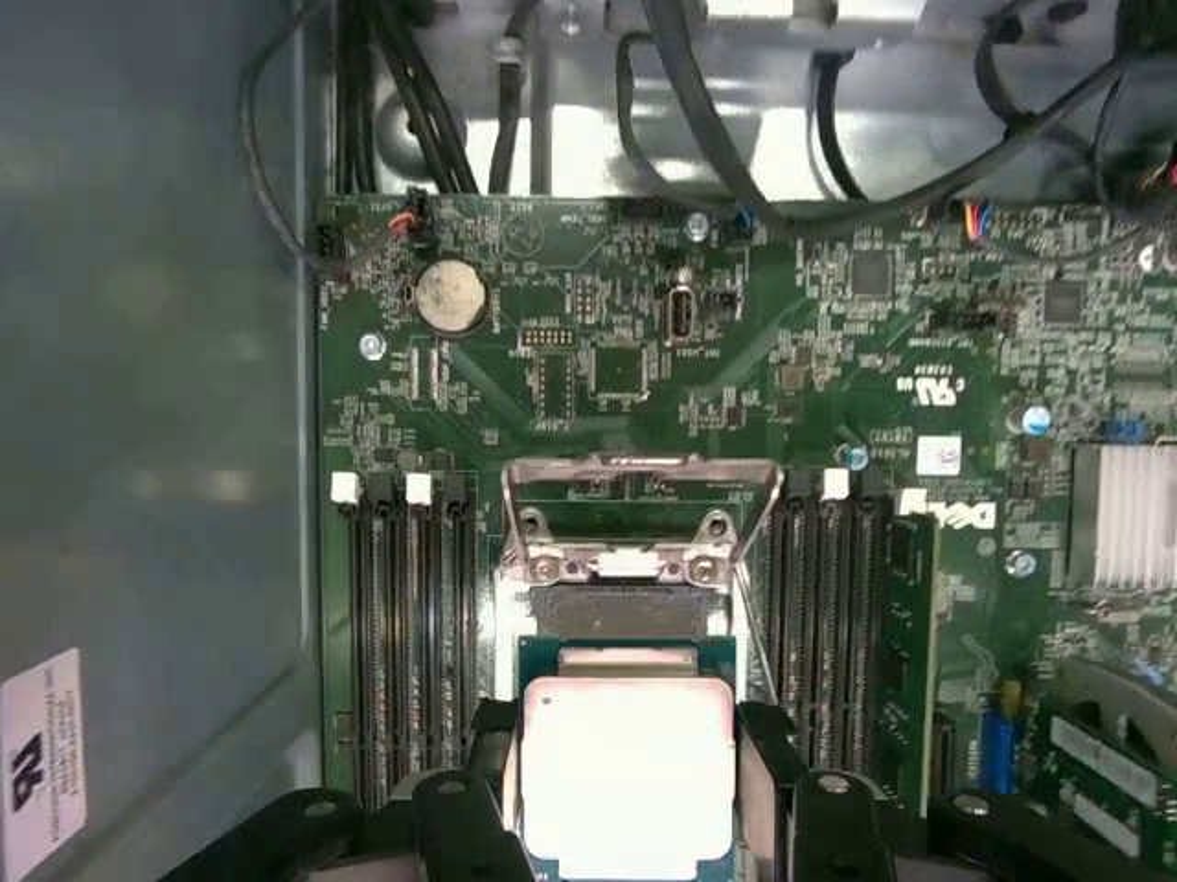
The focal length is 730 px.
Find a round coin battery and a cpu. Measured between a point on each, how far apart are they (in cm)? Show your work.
Round coin battery: at (445, 296), depth ~ 20.9 cm
Cpu: at (629, 774), depth ~ 14.2 cm
Difference in the image plane ~ 11.8 cm
Depth difference = 20.9 - 14.2 = 6.7 cm
Distance = sqrt(difference in the image plane**2 + depth difference**2) = sqrt(11.8**2 + 6.7**2) = 13.6 cm
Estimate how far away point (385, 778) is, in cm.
22.2
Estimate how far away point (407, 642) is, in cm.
22.0
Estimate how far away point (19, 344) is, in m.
0.102
